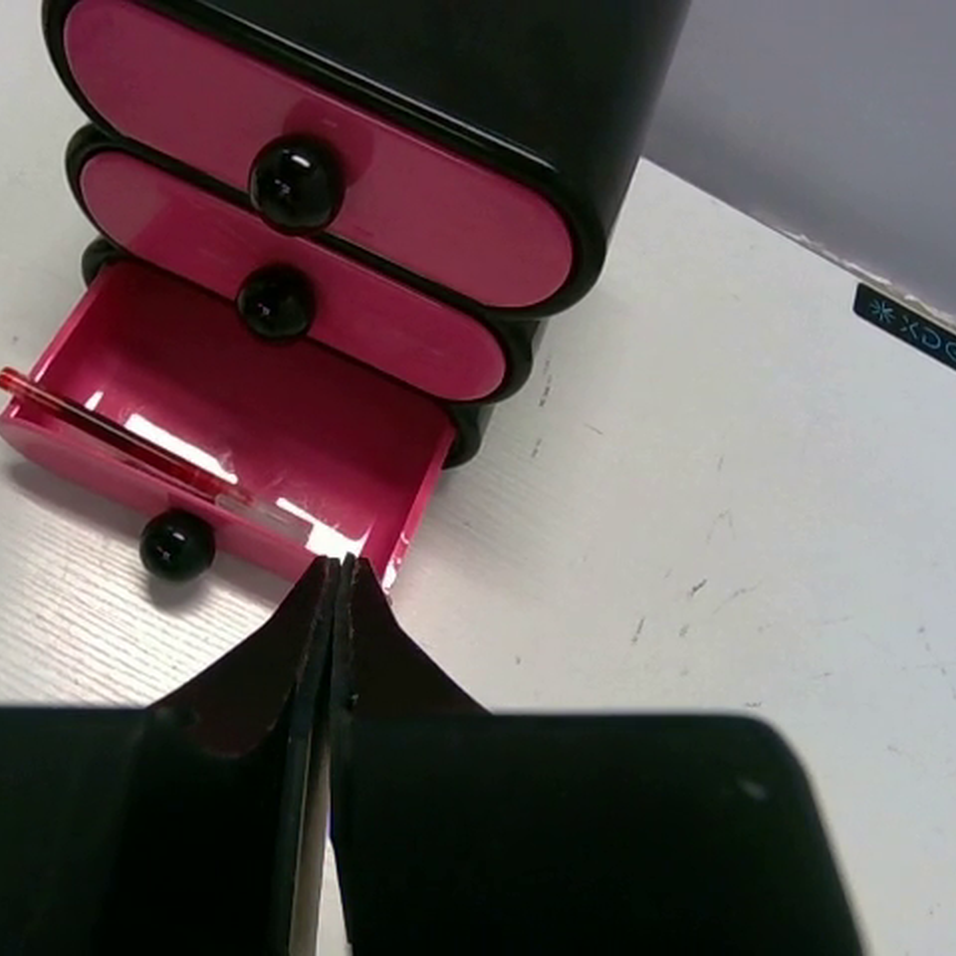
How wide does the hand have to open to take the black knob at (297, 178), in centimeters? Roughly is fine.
3 centimeters
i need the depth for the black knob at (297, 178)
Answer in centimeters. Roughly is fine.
24 centimeters
